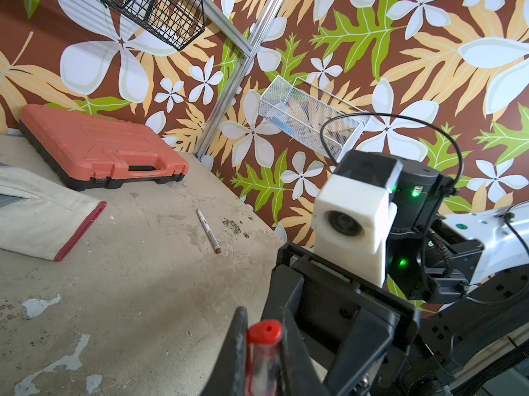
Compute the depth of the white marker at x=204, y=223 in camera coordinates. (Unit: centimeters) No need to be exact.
51 cm.
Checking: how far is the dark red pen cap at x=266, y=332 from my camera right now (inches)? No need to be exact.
3 in.
